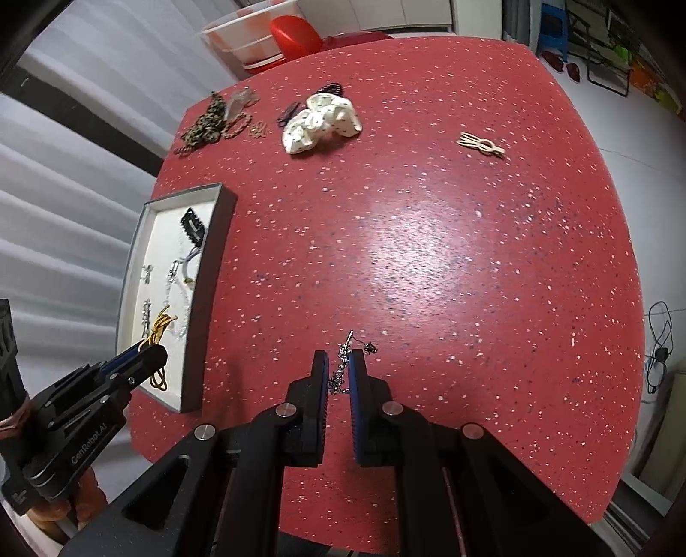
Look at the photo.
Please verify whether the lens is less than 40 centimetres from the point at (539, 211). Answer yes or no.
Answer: yes
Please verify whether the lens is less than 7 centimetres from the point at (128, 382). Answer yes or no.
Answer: no
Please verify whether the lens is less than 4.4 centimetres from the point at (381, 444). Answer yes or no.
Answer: no
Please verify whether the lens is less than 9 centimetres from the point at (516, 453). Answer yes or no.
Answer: no
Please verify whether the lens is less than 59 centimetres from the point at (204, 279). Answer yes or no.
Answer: yes
